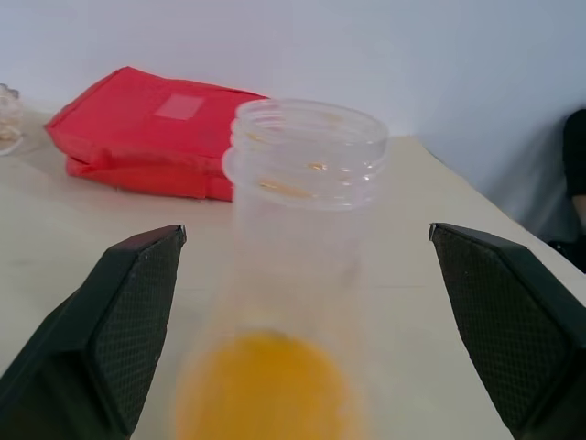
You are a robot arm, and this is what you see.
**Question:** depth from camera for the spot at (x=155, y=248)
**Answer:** 8 cm

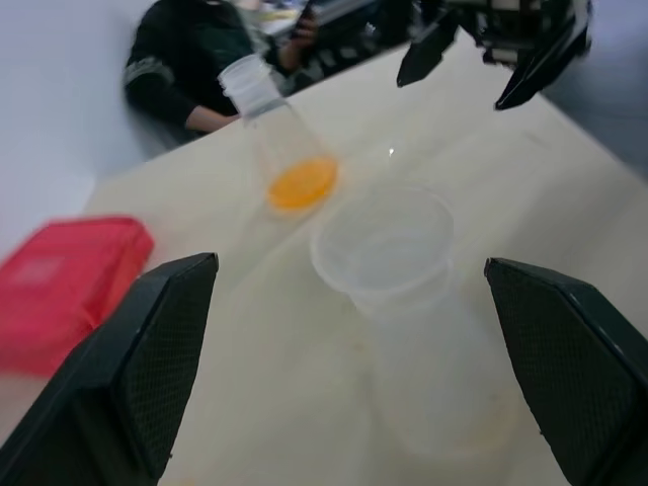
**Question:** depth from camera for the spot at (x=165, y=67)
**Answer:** 105 cm

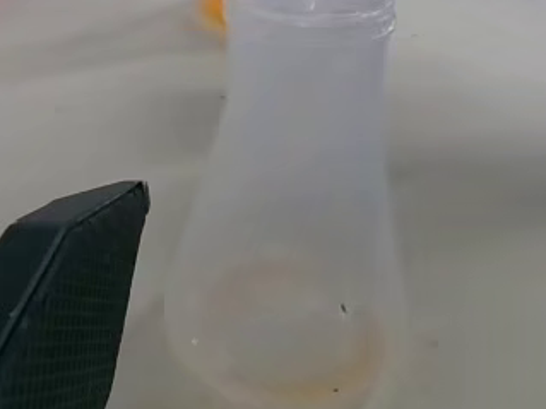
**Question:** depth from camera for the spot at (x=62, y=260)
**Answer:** 7 cm

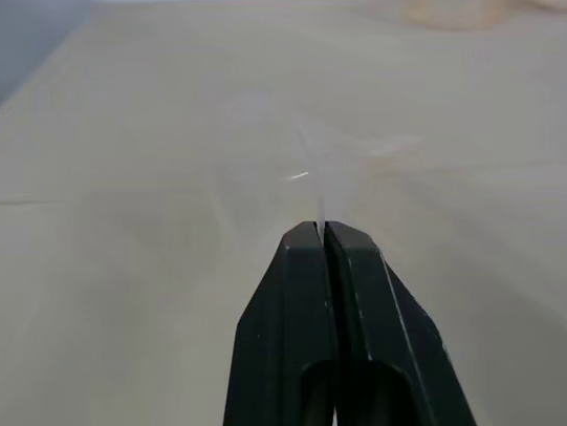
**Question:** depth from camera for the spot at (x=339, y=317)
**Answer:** 7 cm

